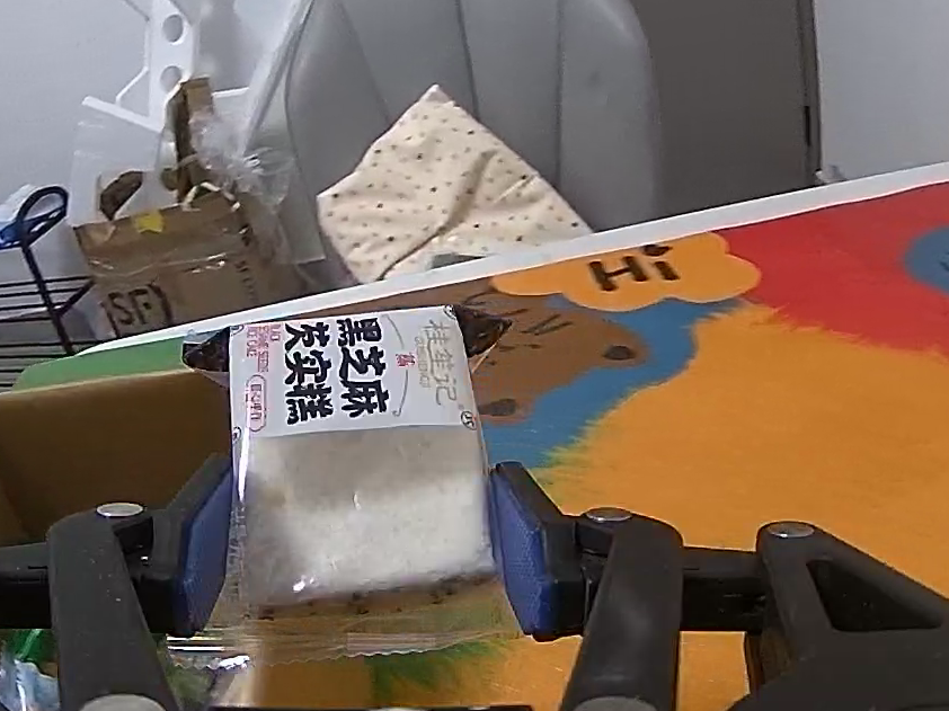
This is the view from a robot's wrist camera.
* **grip width for the white rice-cake packet at <355, 416> (millimeters):** 40
